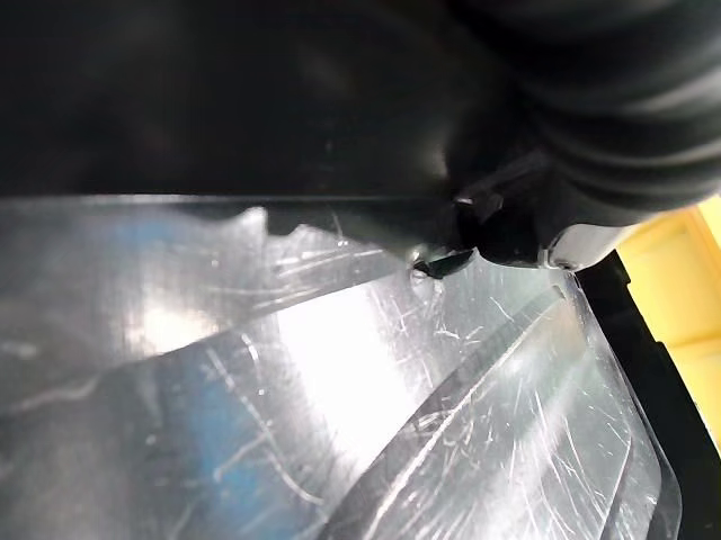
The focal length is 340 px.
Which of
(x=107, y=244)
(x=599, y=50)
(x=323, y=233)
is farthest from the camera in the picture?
(x=323, y=233)

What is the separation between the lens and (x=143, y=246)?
71 mm

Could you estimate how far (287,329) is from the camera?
0.086 meters

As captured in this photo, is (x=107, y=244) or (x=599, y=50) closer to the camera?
(x=599, y=50)

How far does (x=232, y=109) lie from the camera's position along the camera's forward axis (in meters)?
0.063

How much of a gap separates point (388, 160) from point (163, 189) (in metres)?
0.055

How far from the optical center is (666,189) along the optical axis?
0.197 feet

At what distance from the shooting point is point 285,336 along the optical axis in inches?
3.33

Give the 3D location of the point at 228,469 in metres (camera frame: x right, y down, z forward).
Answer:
(-0.028, 0.038, 0.068)

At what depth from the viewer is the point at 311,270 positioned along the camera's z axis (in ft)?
0.313

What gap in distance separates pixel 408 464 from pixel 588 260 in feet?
0.258

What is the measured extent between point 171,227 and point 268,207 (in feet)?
0.082

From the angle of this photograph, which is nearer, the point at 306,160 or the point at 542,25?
the point at 542,25

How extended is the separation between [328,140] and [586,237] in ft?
0.231

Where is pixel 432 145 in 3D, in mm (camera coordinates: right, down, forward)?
(17, -36, 90)

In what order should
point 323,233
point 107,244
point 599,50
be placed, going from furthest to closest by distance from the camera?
point 323,233 > point 107,244 > point 599,50

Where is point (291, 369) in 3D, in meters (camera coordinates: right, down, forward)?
(-0.019, 0.022, 0.083)

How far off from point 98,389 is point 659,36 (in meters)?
0.097

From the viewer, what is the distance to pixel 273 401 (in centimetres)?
7.8

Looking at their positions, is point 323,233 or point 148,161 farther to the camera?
point 323,233

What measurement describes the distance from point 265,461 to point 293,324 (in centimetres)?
3.1

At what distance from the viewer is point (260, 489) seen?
0.071 meters

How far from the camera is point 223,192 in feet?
0.282
